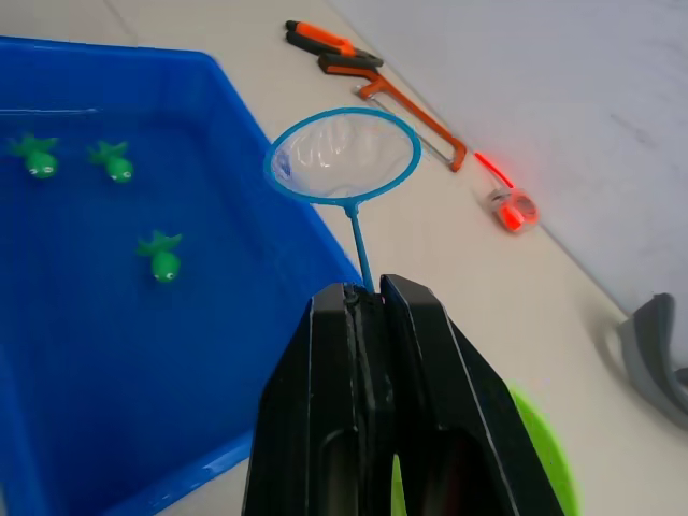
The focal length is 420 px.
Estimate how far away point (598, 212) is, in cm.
56.2
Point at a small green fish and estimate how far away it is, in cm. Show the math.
Pixel: (109, 155)
Edge pixels: (90, 161), (129, 161)
Apparent size = 129 - 90 = 39 px
True size ~ 2.8 cm
Distance = focal length * true size / apparent size = 420 * 2.8 / 39 = 30.2 cm
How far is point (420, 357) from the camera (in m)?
0.07
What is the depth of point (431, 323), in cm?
7.0
